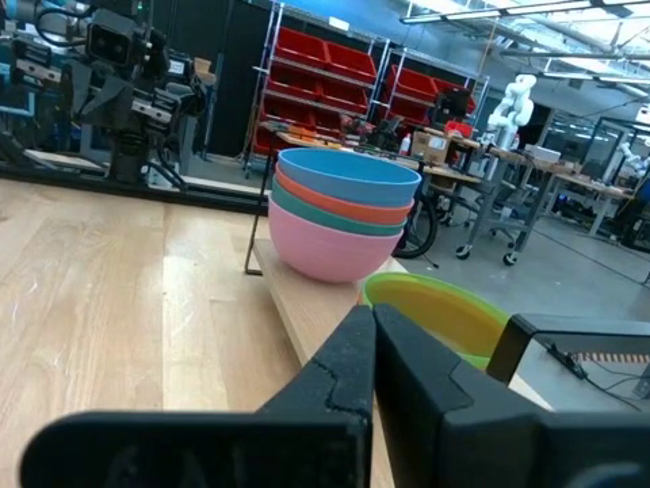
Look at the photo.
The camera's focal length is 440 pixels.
Question: Give the depth of pixel column 137, row 263 relative to the camera.
[a] 0.496 meters
[b] 2.036 meters
[c] 1.005 meters
[d] 4.126 meters
Answer: a

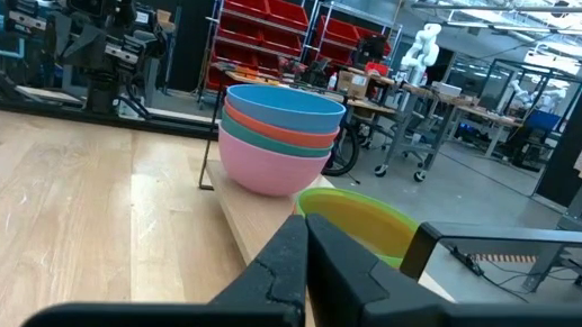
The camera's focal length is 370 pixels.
Question: Give the depth of pixel column 149, row 215 relative to the camera.
[a] 0.254 meters
[b] 0.428 meters
Answer: b

